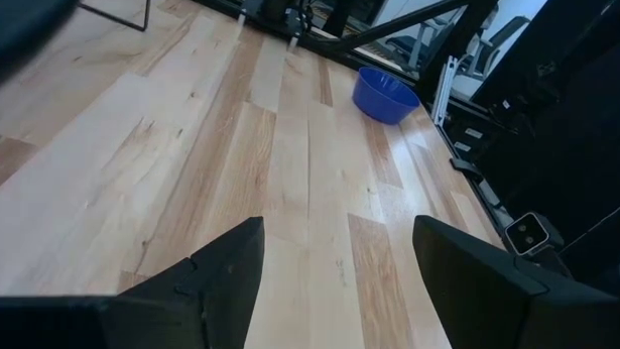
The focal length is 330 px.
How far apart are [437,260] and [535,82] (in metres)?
0.827

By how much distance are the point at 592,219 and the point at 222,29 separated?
229.8 centimetres

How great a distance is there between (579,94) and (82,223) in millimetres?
2730

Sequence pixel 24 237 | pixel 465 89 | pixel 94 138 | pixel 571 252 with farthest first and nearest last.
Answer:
1. pixel 465 89
2. pixel 571 252
3. pixel 94 138
4. pixel 24 237

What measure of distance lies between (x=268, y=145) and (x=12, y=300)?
1.107 ft

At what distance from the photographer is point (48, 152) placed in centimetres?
24.7

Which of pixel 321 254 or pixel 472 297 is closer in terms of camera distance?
pixel 472 297

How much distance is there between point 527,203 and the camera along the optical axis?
2274 millimetres

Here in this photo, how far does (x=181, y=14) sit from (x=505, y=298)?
24.23 inches

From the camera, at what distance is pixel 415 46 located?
2.759 m

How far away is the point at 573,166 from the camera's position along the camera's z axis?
6.684 feet

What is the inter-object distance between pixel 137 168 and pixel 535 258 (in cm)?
44.1

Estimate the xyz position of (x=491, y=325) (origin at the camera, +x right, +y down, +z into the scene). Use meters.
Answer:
(0.039, 0.032, 0.069)

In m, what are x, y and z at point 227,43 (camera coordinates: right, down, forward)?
(-0.135, -0.213, 0.532)

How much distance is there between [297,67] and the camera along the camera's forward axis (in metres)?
0.580

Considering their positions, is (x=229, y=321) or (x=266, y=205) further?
(x=266, y=205)

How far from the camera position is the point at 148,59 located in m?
0.401

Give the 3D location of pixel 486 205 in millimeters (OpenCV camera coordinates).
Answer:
(262, 46, 479)

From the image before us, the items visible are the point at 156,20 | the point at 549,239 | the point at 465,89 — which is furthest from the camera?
the point at 465,89

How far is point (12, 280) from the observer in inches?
7.01

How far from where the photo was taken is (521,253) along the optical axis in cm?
39.6

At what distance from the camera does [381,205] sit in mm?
375

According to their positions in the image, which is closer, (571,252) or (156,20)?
(156,20)
